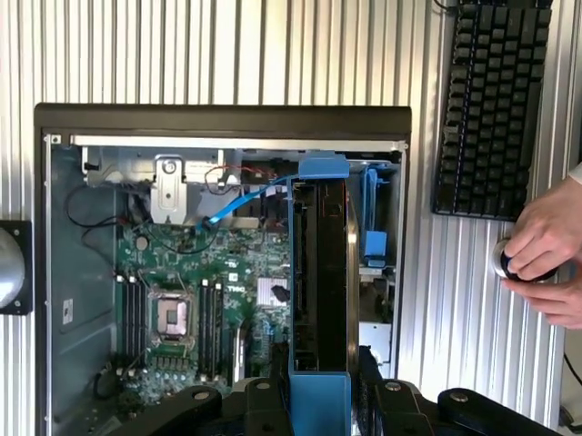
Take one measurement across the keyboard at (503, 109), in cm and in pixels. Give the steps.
True size ~ 12.0 cm
Edges: (448, 102), (537, 114)
Apparent size = sqrt((537 - 448)**2 + (114 - 102)**2) = 90 px
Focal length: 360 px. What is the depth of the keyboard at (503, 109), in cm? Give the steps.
Distance from the camera = focal length * true size / apparent size = 360 * 12.0 / 90 = 48.0 cm
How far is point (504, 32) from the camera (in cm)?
48.3
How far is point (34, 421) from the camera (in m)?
0.42
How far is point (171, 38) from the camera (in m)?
0.56
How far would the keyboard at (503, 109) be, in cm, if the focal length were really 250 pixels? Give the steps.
Distance from the camera = focal length * true size / apparent size = 250 * 12.0 / 90 = 33.3 cm
